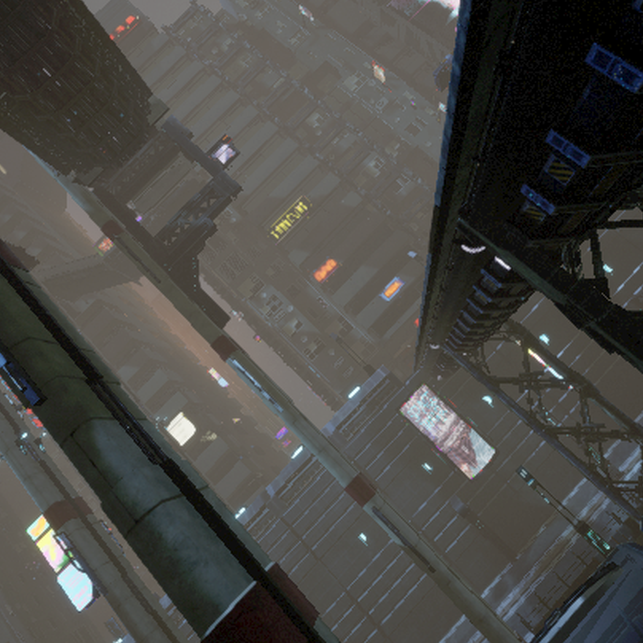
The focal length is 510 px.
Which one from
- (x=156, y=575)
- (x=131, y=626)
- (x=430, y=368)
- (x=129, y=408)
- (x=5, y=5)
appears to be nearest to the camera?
(x=156, y=575)

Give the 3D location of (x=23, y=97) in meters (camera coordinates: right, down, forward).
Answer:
(-11.11, -8.39, 18.72)

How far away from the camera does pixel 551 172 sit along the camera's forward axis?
6.26 m

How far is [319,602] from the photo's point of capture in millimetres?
33749

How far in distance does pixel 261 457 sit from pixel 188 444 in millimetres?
8649

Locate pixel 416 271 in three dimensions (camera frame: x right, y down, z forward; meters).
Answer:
(8.71, -4.73, 46.35)

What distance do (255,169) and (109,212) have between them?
25.3 m

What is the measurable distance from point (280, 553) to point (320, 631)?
2794cm

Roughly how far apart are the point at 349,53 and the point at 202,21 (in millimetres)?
18680

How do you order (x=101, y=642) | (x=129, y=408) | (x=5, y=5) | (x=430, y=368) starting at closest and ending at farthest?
(x=129, y=408) → (x=5, y=5) → (x=430, y=368) → (x=101, y=642)

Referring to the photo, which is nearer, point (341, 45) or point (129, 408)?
point (129, 408)

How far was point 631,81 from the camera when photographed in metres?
4.16

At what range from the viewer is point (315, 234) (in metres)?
48.6

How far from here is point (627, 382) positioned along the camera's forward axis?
3314 cm

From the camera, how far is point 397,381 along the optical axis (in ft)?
117

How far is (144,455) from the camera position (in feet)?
28.4

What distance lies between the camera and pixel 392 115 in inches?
2085

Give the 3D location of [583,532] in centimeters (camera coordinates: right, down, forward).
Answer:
(1052, 839, 2080)

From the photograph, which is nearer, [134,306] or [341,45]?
[341,45]

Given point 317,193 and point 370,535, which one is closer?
point 370,535

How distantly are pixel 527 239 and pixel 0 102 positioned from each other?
67.9 ft

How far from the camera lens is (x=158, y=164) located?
30.9m

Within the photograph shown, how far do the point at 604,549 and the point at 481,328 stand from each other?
40.1 ft
